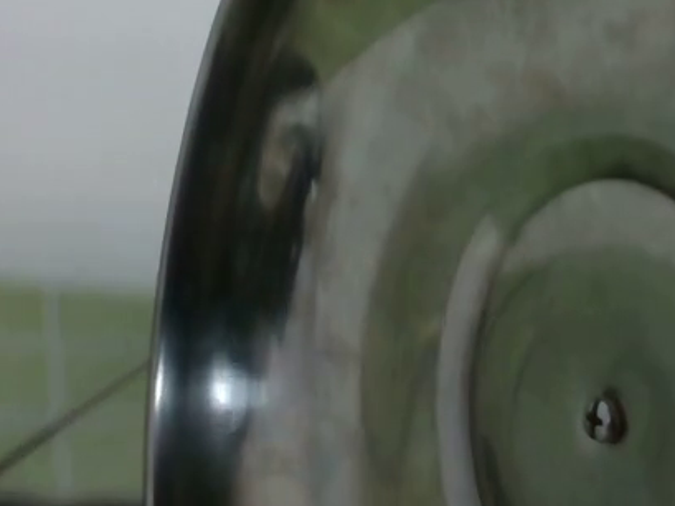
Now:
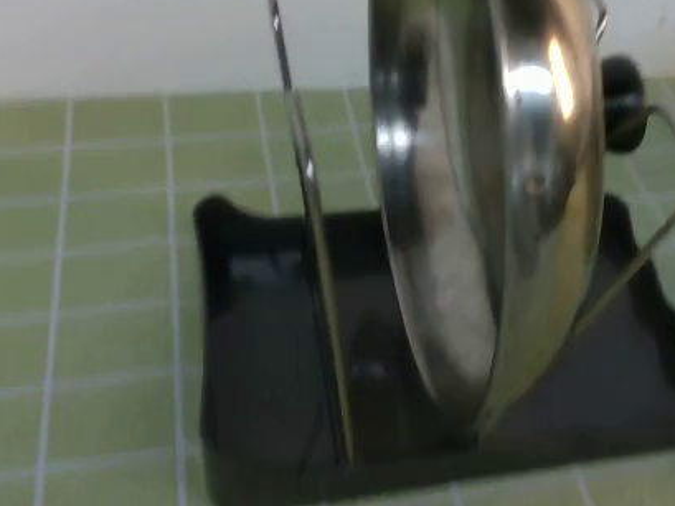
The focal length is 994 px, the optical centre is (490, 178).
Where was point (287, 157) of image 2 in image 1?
out of view
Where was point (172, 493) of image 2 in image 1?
out of view
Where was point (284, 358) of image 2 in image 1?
out of view
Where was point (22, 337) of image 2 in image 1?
out of view
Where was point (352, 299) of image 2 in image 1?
out of view
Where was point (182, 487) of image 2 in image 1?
out of view
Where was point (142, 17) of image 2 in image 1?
out of view
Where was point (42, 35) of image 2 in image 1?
out of view
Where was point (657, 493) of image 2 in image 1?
out of view
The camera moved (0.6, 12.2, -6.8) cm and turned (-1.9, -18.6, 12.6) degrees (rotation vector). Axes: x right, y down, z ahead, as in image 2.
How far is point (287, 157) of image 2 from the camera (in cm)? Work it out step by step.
Match in image 1: out of view, so can't triangulate
Estimated depth ≈ 55.4 cm
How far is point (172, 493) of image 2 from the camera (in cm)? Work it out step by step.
Match in image 1: out of view, so can't triangulate
Estimated depth ≈ 37.5 cm
